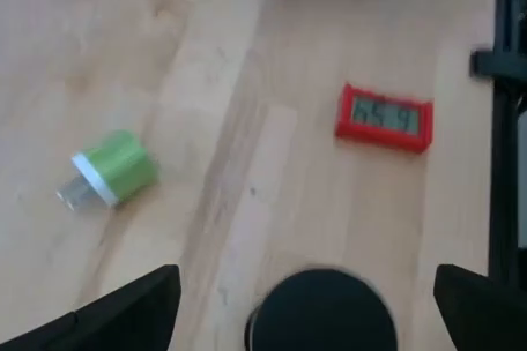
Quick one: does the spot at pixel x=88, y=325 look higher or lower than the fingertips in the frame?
lower

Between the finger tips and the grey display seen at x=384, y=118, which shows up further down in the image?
the finger tips

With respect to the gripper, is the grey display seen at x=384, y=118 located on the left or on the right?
right

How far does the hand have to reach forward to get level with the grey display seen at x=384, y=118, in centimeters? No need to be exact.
15 centimeters

